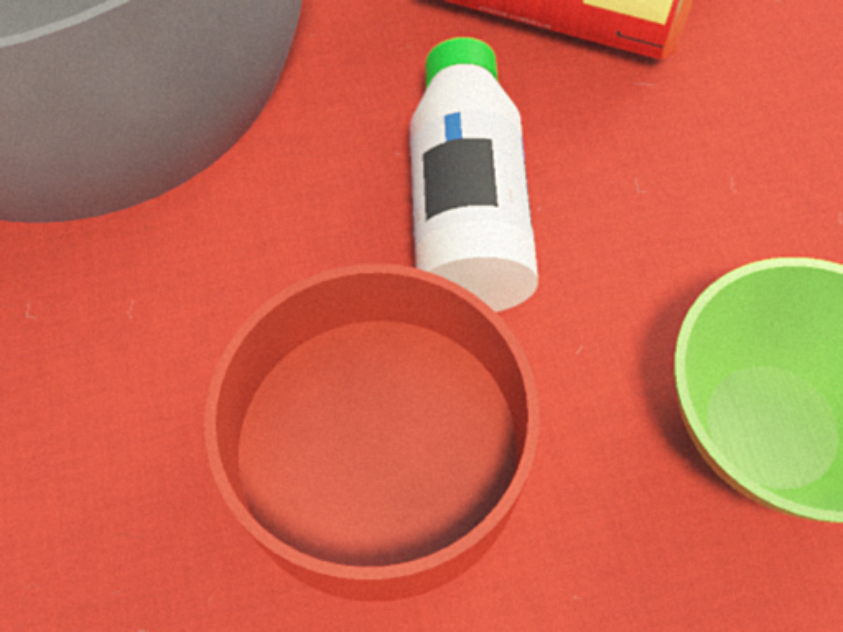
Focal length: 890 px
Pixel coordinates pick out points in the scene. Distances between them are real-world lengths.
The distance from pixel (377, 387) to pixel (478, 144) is 98 mm.
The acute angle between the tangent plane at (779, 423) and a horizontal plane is 0°.
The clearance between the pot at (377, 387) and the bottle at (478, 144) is 4 mm.
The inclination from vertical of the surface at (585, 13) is 1°.
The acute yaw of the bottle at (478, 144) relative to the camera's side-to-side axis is 88°.
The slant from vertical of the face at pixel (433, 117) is 52°.
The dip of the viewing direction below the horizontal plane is 63°.
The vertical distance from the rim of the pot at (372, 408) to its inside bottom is 37 mm.
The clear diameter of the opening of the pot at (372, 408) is 100 mm.
